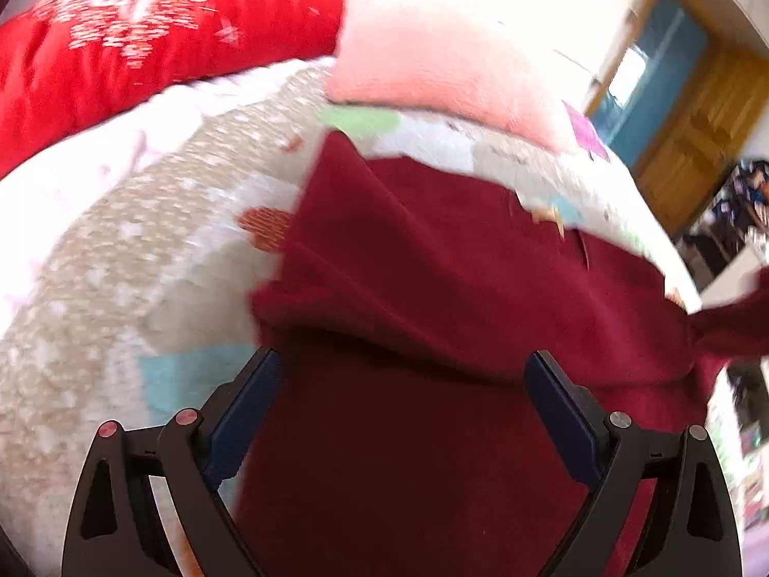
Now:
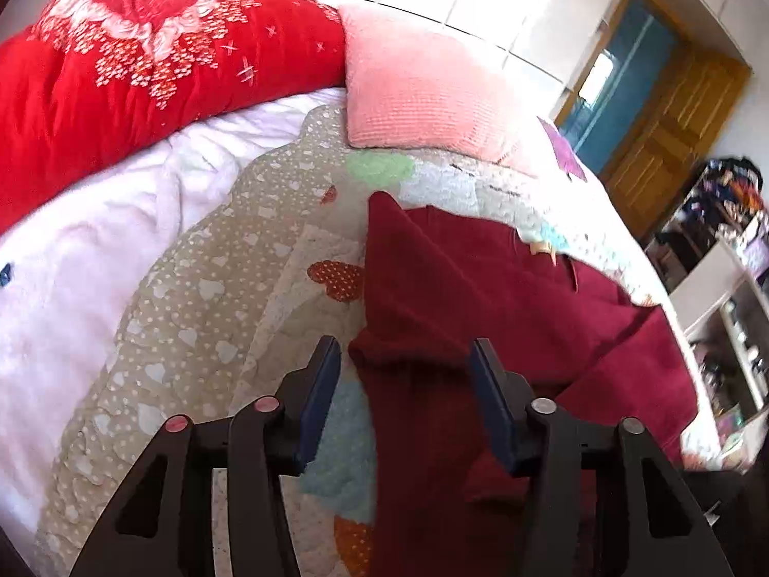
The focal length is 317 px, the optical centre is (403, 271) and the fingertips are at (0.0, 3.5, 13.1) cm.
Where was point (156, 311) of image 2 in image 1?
[74, 250]
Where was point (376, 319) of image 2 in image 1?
[290, 273]
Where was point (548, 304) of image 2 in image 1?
[548, 281]
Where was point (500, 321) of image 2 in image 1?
[472, 292]
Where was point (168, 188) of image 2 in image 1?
[130, 141]
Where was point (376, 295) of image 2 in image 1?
[298, 247]
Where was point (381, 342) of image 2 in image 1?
[286, 296]
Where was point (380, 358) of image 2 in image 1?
[279, 315]
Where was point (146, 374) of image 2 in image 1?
[49, 310]
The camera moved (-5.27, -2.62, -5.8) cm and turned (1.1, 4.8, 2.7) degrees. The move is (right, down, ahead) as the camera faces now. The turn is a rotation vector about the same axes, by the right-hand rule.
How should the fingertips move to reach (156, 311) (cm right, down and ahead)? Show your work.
Same point in image 1: (74, 250)
Lens distortion: too large to triangulate
Depth ≈ 15.4 cm
Right of the camera ≈ -15.6 cm
Down from the camera ≈ 2.5 cm
From the fingertips = (right, down, depth) - fingertips = (-15.6, 2.5, 15.4) - (0.0, 3.5, 13.1) = (-15.6, -1.0, 2.3) cm
Would the fingertips close on that exact spot? no
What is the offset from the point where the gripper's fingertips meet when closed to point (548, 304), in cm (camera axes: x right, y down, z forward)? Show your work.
Same point in image 1: (548, 281)
Lens distortion: too large to triangulate
Depth ≈ 28.6 cm
Right of the camera ≈ 14.2 cm
Down from the camera ≈ 3.2 cm
From the fingertips = (right, down, depth) - fingertips = (14.2, 3.2, 28.6) - (0.0, 3.5, 13.1) = (14.2, -0.3, 15.5) cm
Would the fingertips close on that exact spot? no
